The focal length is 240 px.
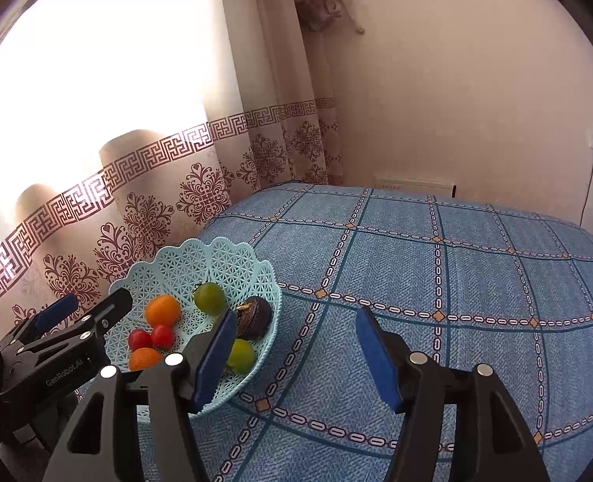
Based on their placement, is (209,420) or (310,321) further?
(310,321)

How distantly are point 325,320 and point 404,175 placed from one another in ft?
3.543

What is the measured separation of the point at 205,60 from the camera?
393 mm

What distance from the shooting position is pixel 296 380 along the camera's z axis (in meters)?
0.177

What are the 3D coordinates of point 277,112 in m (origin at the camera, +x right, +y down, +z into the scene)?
(-0.052, -0.356, 0.598)

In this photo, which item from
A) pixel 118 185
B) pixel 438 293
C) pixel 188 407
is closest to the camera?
pixel 188 407

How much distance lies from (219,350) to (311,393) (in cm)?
12.3

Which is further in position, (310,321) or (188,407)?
(310,321)

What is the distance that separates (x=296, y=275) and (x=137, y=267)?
0.200m

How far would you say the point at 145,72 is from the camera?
0.304 metres

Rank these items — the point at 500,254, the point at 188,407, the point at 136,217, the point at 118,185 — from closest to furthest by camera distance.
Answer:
the point at 188,407
the point at 500,254
the point at 118,185
the point at 136,217

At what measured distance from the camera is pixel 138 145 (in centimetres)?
35.9

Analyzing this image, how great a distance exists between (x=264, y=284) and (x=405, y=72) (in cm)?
110.1

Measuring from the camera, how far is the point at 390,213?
368 millimetres

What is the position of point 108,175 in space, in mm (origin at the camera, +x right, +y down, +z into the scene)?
(-320, -116, 306)

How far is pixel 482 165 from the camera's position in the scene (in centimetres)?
85.2

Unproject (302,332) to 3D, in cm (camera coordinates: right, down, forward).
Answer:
(0.5, 8.7, 21.7)

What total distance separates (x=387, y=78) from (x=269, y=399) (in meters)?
1.179

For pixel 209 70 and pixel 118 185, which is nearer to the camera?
pixel 118 185

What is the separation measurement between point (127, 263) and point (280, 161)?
19.51 inches

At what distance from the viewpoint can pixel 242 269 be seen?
0.837ft

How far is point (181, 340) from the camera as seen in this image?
0.719 feet

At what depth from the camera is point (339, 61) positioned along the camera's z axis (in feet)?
2.879
